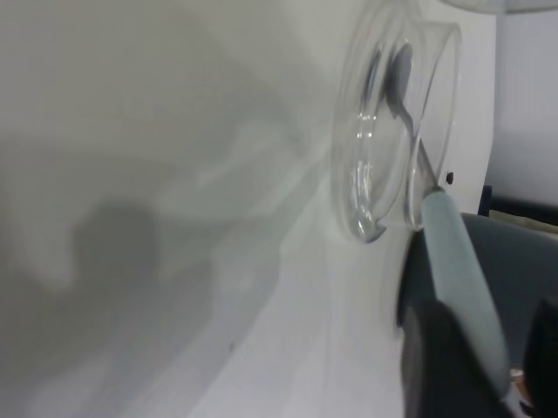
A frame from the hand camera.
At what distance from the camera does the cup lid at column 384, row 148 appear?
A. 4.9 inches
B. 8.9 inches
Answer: B.
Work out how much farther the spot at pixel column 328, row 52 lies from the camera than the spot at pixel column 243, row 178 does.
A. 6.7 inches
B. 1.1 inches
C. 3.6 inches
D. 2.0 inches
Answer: B.
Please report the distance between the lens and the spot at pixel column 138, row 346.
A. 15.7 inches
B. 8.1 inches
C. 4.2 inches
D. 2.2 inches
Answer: C.
